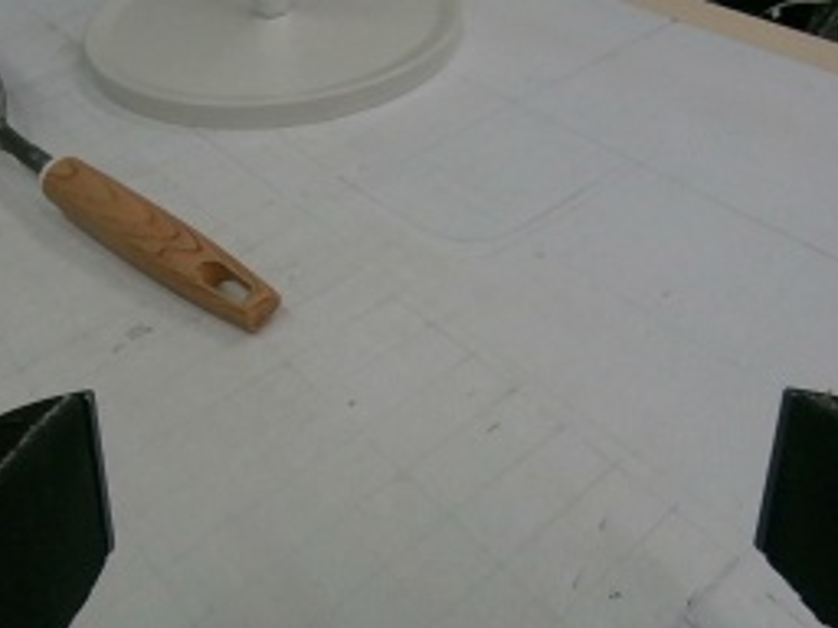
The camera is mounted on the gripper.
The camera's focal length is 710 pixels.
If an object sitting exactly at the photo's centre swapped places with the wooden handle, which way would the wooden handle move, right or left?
right
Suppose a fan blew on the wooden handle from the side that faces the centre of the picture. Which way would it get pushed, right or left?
left
